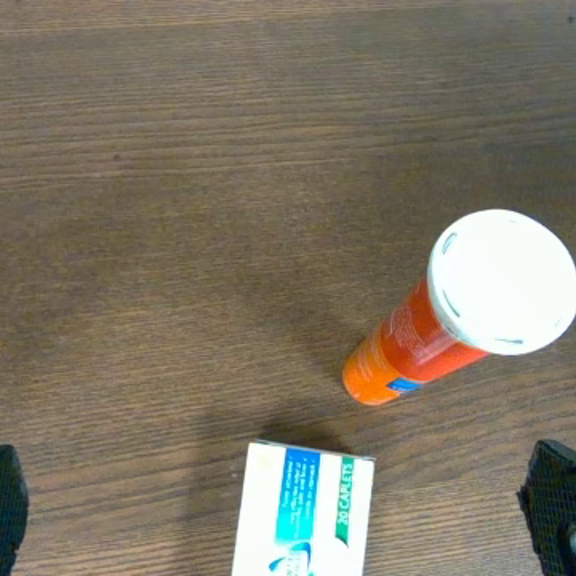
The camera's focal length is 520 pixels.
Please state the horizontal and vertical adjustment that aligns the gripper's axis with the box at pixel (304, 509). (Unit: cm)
right: 1.0, down: 9.1
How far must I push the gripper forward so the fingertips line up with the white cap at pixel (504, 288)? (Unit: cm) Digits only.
3.4
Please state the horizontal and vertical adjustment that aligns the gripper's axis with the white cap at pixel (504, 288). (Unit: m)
right: 0.051, up: 0.021
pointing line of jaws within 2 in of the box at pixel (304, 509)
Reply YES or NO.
NO
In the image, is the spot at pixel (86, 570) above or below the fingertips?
below
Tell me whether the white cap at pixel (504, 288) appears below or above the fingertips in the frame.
above
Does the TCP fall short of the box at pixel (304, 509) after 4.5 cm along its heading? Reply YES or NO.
YES
